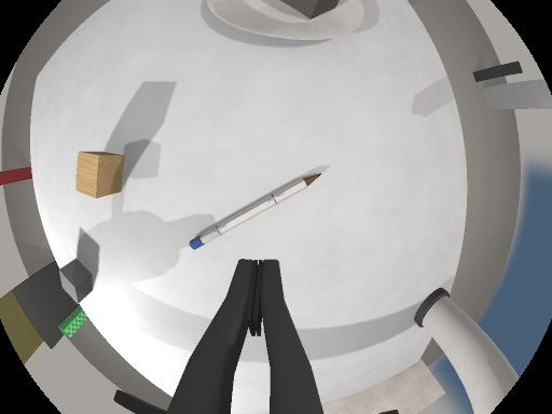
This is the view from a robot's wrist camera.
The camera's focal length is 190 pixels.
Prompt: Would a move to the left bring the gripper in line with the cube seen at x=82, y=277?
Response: Yes

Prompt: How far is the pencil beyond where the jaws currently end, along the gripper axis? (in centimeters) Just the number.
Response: 7.6

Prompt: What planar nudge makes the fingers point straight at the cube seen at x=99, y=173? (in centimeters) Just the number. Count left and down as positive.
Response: (15.9, -5.1)

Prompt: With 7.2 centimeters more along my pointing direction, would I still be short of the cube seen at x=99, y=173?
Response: No

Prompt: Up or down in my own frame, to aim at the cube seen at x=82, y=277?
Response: down

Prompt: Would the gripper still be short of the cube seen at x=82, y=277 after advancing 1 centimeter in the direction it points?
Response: Yes

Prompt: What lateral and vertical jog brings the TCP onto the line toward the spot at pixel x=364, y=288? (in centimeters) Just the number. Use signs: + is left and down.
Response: (-12.7, 11.6)

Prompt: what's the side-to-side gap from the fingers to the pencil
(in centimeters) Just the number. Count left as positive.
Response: 1.2

